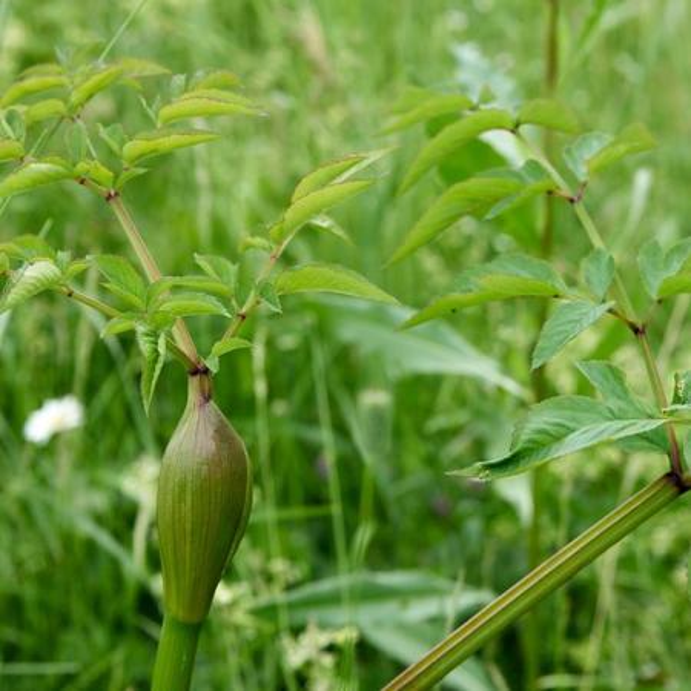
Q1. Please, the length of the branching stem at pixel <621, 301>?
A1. 12.5 centimetres

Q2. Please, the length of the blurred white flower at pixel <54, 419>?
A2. 3.5 centimetres

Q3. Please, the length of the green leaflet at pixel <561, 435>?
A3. 6.4 centimetres

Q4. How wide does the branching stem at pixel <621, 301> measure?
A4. 0.4 centimetres

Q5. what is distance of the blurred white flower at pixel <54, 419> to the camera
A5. 112.3 centimetres

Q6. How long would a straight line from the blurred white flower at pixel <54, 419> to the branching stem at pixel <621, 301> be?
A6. 52.1 centimetres

